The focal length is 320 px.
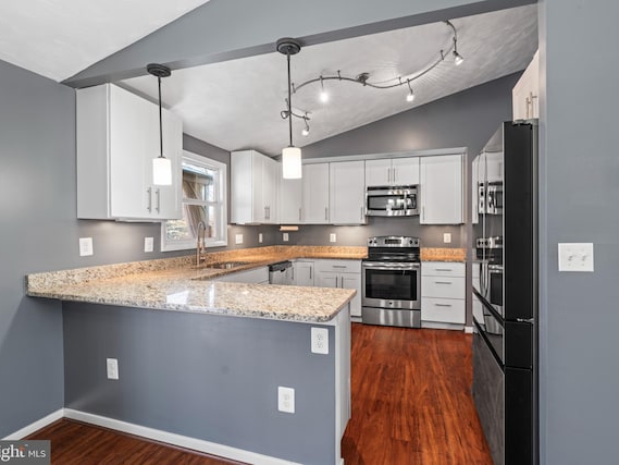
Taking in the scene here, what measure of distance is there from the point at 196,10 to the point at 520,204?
204 cm

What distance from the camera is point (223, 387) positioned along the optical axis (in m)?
1.87

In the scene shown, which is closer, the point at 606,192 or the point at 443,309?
the point at 606,192

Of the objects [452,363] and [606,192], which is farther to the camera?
[452,363]

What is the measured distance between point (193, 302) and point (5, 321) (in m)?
1.25

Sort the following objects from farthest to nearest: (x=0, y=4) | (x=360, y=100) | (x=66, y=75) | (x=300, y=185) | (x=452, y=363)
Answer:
(x=300, y=185)
(x=360, y=100)
(x=452, y=363)
(x=66, y=75)
(x=0, y=4)

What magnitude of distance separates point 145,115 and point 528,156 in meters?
2.52

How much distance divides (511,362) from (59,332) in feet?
9.18

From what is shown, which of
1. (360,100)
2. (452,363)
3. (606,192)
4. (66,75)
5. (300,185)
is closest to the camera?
(606,192)

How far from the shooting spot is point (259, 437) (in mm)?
1797

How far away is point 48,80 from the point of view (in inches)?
86.9

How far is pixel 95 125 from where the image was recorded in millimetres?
2300

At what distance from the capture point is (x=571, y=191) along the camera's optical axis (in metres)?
1.32

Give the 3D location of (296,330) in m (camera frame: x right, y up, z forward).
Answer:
(-0.07, -0.52, 1.71)

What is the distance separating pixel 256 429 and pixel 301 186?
3.61 meters

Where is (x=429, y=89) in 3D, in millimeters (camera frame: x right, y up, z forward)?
(1404, 1663, 3719)

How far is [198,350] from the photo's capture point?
6.32 feet

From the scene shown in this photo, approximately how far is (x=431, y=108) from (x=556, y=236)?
10.7ft

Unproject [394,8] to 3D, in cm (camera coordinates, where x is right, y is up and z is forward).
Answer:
(41, 107, 153)

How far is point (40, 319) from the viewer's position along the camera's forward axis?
2.19m

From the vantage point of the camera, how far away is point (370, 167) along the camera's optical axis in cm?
457

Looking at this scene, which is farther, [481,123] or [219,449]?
[481,123]

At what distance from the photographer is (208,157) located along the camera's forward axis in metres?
3.79
